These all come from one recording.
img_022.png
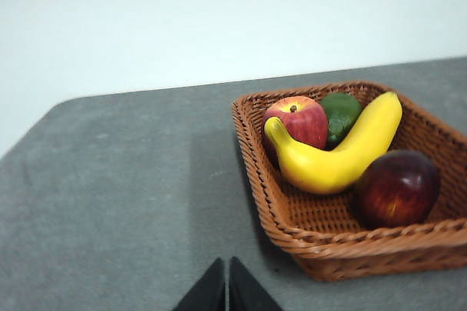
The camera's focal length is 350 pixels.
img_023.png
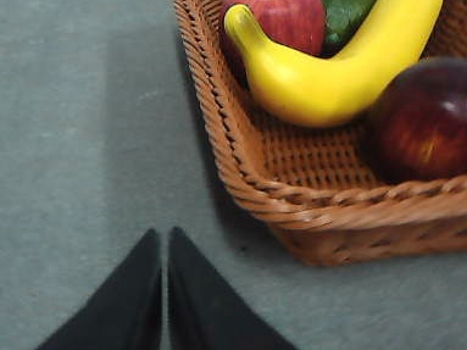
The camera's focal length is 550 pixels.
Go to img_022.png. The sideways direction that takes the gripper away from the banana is left.
